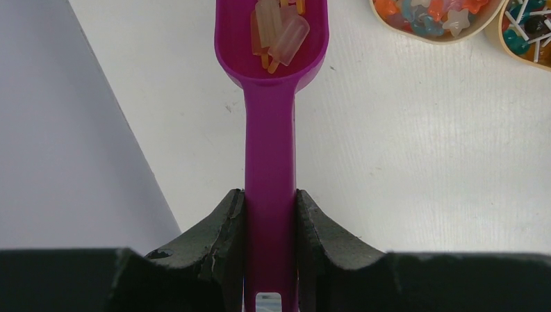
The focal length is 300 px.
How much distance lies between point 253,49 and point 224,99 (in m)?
0.23

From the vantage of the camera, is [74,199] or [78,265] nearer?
[78,265]

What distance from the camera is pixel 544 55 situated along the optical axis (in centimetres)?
24.6

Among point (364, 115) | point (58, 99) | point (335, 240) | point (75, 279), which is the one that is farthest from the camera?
point (58, 99)

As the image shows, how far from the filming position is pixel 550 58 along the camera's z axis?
24.7 centimetres

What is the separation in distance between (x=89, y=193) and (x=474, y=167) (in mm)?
493

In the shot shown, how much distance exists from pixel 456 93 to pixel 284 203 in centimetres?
26.3

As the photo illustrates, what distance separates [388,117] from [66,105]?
1.354ft

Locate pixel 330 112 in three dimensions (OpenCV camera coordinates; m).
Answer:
(0.063, -0.049, 0.345)

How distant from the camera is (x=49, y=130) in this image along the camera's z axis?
38.3 centimetres

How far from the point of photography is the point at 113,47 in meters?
0.38

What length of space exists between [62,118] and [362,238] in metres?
0.43

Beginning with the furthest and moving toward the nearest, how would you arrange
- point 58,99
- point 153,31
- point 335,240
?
point 58,99
point 153,31
point 335,240

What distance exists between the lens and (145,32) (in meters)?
0.36

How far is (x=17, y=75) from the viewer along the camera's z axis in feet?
1.17

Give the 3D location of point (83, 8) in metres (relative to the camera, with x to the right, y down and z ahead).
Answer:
(-0.238, -0.182, 0.371)

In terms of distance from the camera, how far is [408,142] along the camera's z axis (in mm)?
335

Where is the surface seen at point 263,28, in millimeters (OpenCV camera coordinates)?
(-6, -63, 149)

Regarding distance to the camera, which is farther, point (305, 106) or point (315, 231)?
point (305, 106)

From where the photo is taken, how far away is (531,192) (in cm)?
32.3

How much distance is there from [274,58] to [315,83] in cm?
19.7

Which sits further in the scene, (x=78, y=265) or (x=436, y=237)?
(x=436, y=237)

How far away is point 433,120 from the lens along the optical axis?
317 millimetres
